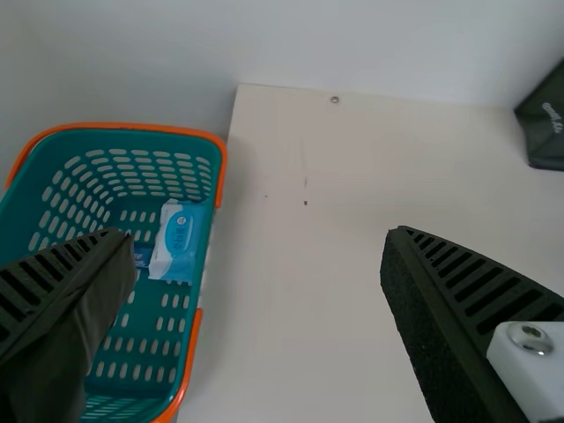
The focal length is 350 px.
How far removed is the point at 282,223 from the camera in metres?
0.49

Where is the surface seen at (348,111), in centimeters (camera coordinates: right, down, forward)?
(11.3, -16.1, 58.3)

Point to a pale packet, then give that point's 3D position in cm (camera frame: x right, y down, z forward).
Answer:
(179, 240), at (-16.9, 5.6, 56.6)

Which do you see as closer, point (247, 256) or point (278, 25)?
point (247, 256)

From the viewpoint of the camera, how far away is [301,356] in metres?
0.41

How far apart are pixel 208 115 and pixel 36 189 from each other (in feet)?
1.07

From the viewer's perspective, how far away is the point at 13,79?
0.55 metres

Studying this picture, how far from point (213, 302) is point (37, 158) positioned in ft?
1.00

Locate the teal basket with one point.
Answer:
[132,127]

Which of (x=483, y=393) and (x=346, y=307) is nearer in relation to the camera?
(x=483, y=393)

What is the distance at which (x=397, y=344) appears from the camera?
0.42 meters

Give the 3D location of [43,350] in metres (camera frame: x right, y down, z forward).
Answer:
(-0.048, 0.029, 0.068)

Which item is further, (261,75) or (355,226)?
(261,75)

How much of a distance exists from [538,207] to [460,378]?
0.56 m

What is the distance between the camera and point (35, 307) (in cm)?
7.5

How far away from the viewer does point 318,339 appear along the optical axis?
16.42 inches

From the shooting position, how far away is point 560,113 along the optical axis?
0.49 m

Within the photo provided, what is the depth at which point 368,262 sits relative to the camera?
0.46 meters

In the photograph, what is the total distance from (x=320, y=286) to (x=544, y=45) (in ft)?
1.56
